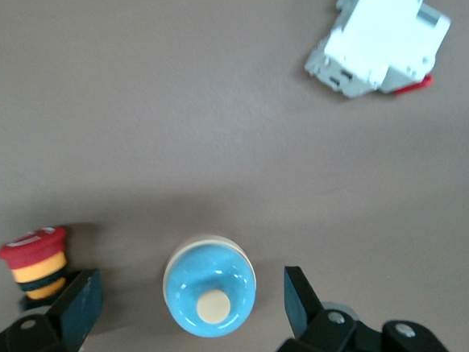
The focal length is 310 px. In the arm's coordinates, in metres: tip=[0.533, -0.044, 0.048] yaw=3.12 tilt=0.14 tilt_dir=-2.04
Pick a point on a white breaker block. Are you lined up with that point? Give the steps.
White breaker block: pixel (383, 41)
Spot straight below the gripper: (192, 254)
Offset right in the picture ~ 0.122 m
Offset up in the picture ~ 0.134 m
Picture right, in the arm's axes = (cos(yaw), sin(yaw)) = (cos(3.12), sin(3.12)) = (-1.000, 0.022)
Picture up, in the arm's axes = (-sin(yaw), cos(yaw)) = (-0.022, -1.000)
Move = offset right * picture right + offset up * picture up = 0.122 * (-1.000, 0.022) + 0.134 * (-0.022, -1.000) = (-0.125, -0.131) m
New position = tip + move = (0.533, -0.044) + (-0.125, -0.131) = (0.408, -0.175) m
Distance to move = sqrt((-0.125)**2 + (-0.131)**2) = 0.181 m
Lined up (within 0.02 m)? 0.181 >= 0.02, so no
